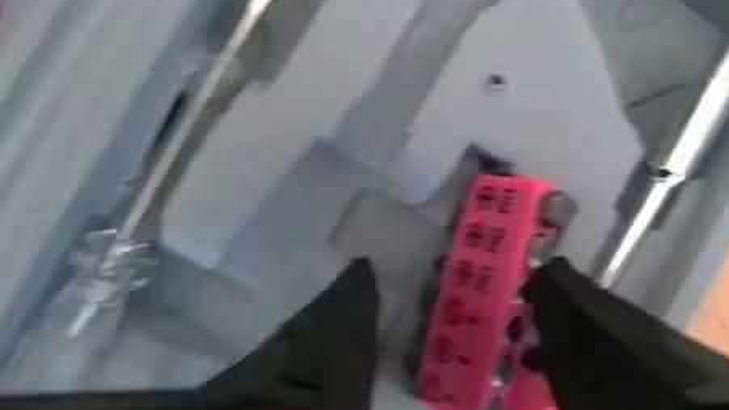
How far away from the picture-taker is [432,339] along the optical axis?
0.361 ft

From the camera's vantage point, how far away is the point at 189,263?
0.114 m

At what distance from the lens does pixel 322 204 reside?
0.114 metres

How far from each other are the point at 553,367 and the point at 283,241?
6.0 centimetres

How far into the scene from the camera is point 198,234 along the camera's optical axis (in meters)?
0.110

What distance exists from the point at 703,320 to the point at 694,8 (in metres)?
0.079

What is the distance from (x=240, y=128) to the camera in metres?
0.109

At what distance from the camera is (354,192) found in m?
0.114

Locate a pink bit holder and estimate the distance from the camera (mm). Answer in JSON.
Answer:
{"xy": [482, 304], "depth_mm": 103}

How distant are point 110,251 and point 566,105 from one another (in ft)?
0.331

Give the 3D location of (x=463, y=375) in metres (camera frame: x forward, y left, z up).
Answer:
(0.103, -0.020, -0.034)

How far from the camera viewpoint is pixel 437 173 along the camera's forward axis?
0.112m

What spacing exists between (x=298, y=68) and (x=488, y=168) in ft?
0.152

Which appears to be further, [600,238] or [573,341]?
[600,238]

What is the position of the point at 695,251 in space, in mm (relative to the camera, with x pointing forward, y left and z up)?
(121, -81, -11)

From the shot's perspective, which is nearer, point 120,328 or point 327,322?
point 327,322

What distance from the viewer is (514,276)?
0.101 meters
